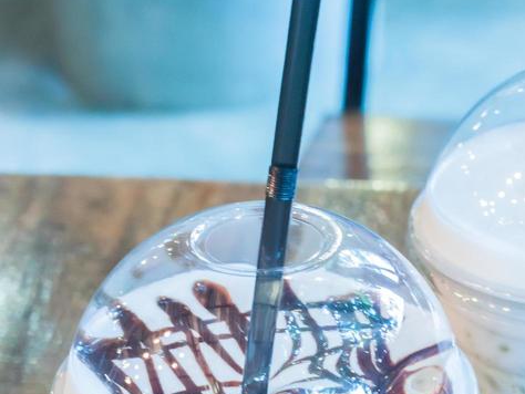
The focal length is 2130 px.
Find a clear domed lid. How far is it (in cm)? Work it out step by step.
Location: (319, 385)
Edges: (60, 372), (465, 365)
Span in pixels = √((465 - 60)² + (372 - 365)²) = 405 px
Actual span ≈ 9.5 cm
Distance = focal length · actual span / span in pixels = 2130 · 9.5 / 405 = 50.0 cm
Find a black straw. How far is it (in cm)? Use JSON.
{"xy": [281, 187], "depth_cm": 48.3}
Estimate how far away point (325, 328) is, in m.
0.507
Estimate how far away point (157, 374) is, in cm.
49.5
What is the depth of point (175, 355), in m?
0.499
